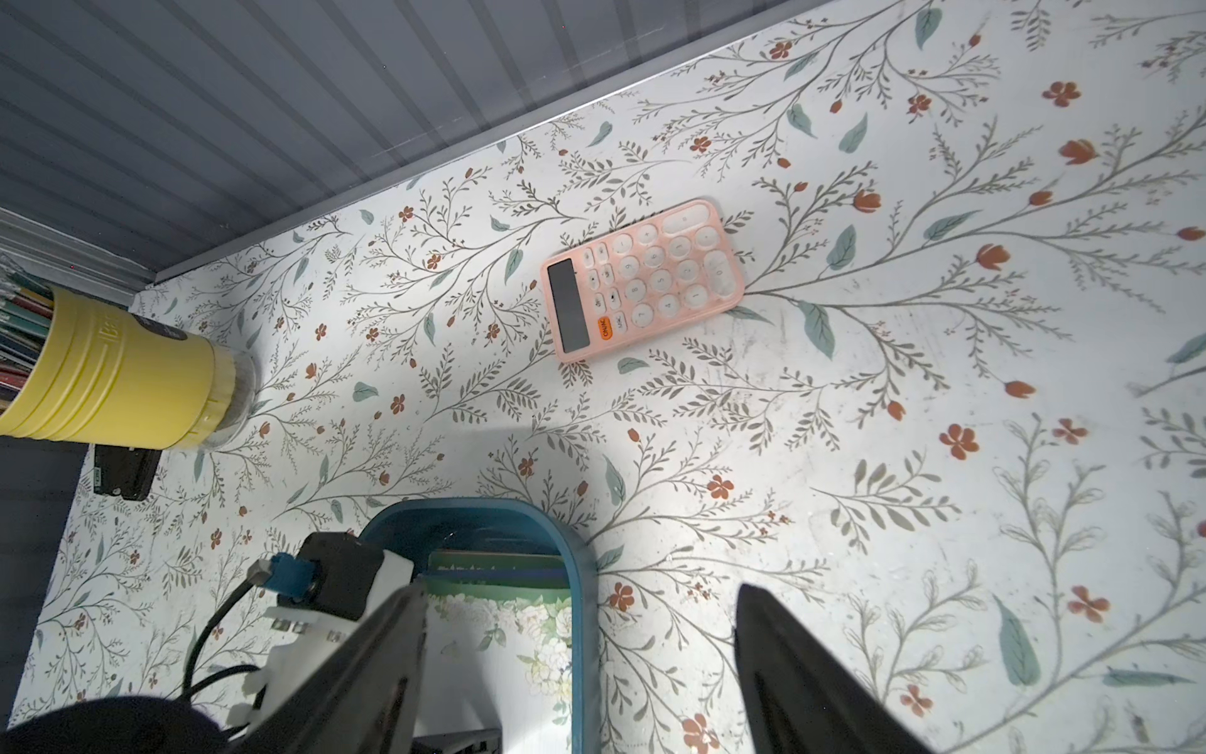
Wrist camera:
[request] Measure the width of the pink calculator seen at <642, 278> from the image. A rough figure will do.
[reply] 0.09 metres
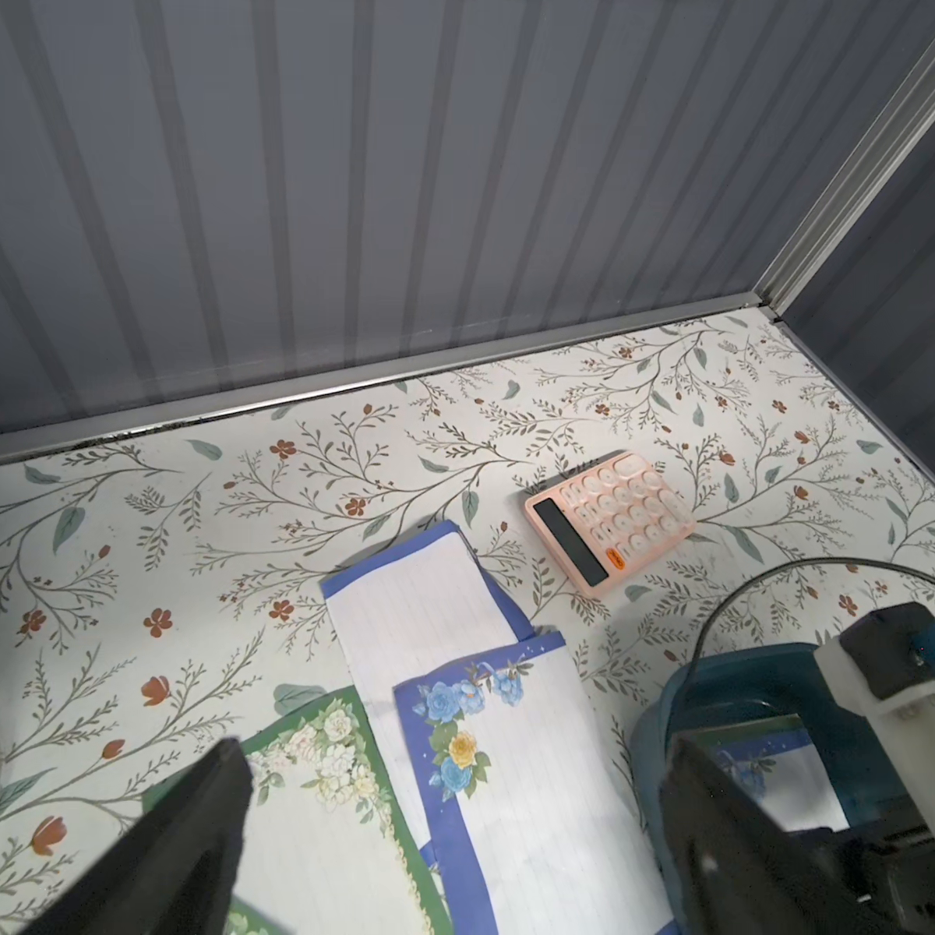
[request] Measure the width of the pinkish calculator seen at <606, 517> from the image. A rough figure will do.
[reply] 0.09 metres
